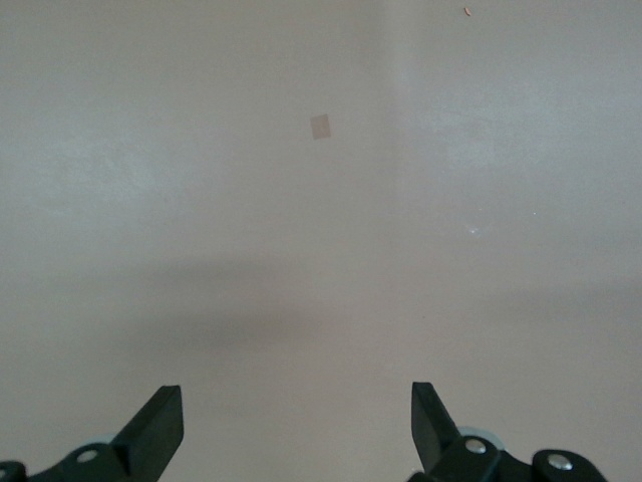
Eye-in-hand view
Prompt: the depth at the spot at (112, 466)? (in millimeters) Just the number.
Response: 100

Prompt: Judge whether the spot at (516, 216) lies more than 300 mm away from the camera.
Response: yep

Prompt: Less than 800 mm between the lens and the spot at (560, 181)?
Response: yep

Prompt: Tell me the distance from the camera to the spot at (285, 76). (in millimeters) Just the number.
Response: 504

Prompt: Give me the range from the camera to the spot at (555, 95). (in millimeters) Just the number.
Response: 487

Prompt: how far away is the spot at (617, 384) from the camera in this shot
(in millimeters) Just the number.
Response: 530

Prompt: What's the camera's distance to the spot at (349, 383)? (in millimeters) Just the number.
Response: 554

